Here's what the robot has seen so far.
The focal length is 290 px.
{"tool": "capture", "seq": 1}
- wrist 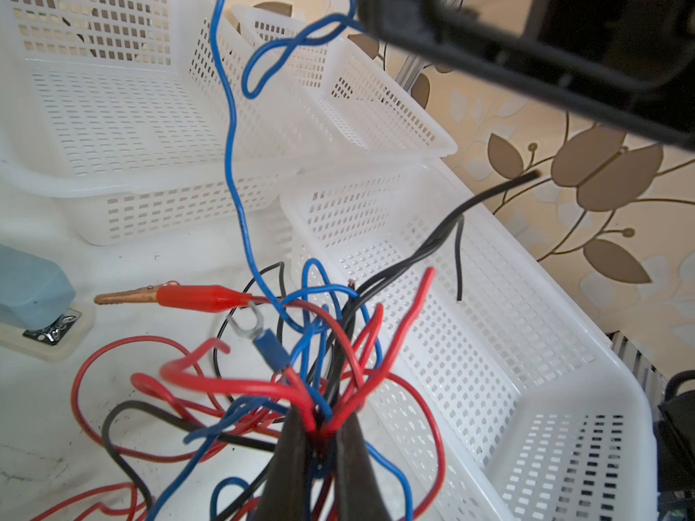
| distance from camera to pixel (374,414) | 27.9 centimetres |
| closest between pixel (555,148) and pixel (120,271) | Pixel (120,271) |
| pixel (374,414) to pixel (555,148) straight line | 64.6 centimetres |
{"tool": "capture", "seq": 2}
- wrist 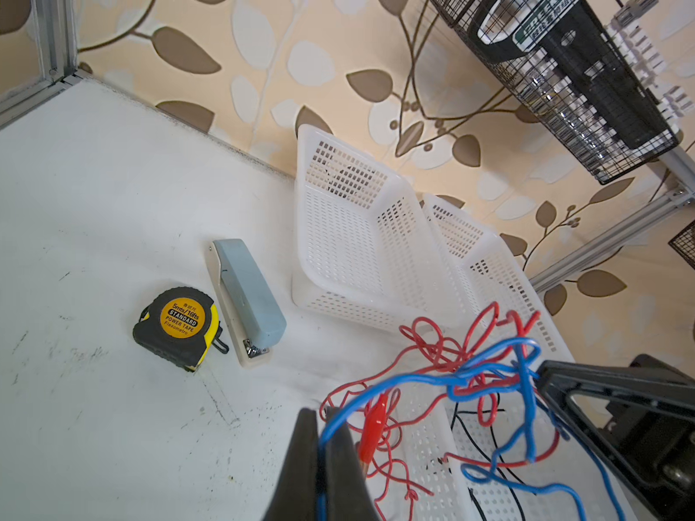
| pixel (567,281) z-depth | 87.1 centimetres |
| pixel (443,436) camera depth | 30.0 centimetres |
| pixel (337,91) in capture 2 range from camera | 52.2 centimetres |
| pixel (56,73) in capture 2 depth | 43.5 centimetres |
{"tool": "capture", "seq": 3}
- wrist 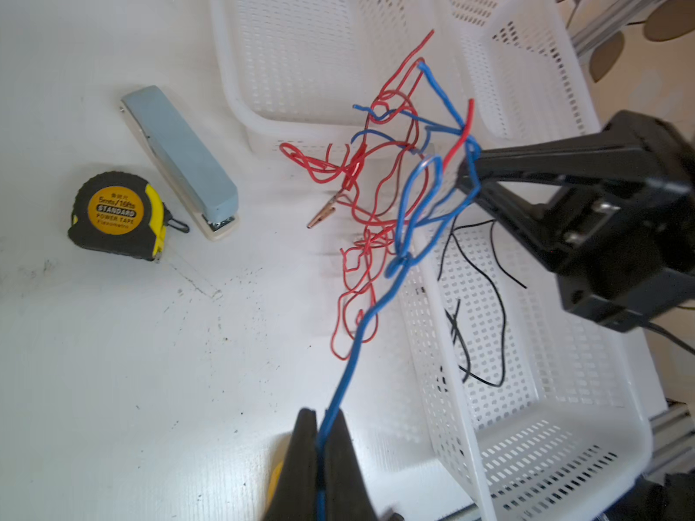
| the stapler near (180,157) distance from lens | 24.5 centimetres |
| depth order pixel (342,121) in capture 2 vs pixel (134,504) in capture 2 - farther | Pixel (342,121) in capture 2 |
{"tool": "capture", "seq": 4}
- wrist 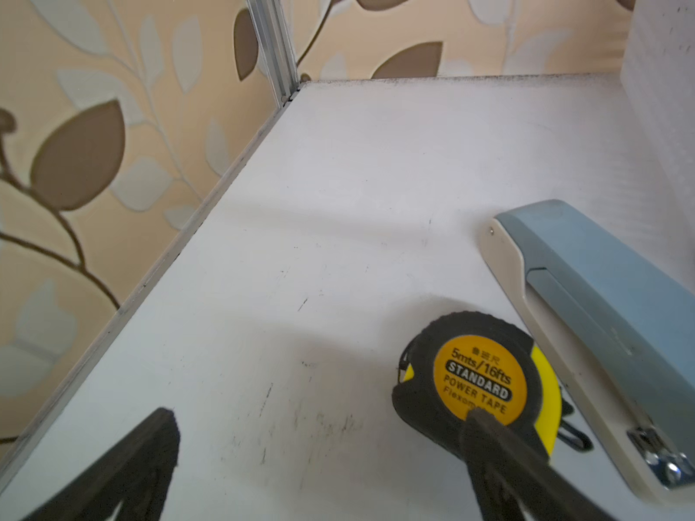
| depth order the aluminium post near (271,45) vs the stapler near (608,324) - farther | The aluminium post |
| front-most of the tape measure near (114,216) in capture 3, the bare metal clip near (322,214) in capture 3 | The tape measure |
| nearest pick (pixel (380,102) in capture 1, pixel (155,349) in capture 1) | Pixel (155,349) in capture 1 |
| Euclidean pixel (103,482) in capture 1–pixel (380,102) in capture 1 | 60.2 centimetres |
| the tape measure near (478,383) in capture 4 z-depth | 14.9 centimetres |
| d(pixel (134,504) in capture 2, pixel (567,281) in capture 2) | 102.3 centimetres |
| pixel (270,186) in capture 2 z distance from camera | 53.6 centimetres |
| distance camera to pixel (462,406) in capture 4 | 14.5 centimetres |
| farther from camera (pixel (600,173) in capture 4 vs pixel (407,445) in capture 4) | Pixel (600,173) in capture 4 |
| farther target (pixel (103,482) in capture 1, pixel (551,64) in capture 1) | Pixel (103,482) in capture 1 |
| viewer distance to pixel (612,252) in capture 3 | 16.2 centimetres |
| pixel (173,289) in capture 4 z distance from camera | 24.8 centimetres |
